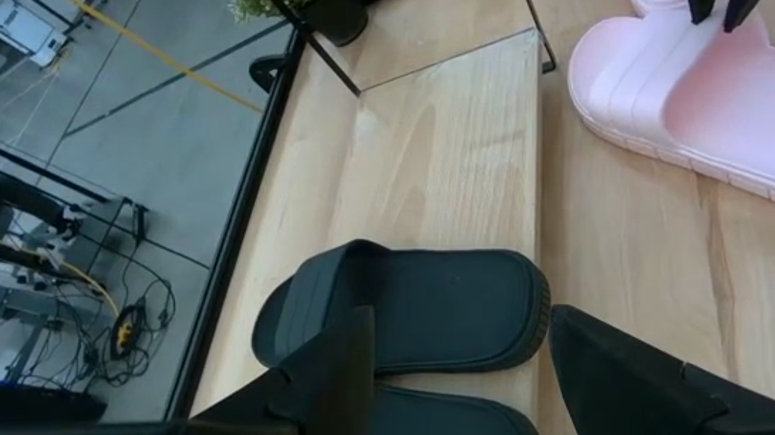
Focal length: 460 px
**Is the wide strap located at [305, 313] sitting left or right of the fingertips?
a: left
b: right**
a

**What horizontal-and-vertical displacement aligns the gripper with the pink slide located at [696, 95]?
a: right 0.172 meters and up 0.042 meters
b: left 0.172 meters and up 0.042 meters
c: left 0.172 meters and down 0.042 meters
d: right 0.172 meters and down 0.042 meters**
a

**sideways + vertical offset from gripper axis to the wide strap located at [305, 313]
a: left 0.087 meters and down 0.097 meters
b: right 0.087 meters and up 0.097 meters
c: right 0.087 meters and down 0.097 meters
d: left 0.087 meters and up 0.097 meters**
a

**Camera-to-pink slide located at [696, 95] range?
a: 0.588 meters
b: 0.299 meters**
b

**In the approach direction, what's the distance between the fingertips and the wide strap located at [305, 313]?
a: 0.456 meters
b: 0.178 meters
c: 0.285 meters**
b

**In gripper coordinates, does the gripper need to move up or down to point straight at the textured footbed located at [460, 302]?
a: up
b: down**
b

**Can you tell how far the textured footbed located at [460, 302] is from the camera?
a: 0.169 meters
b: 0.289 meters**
b

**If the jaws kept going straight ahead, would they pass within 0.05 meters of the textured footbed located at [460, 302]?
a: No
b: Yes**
a

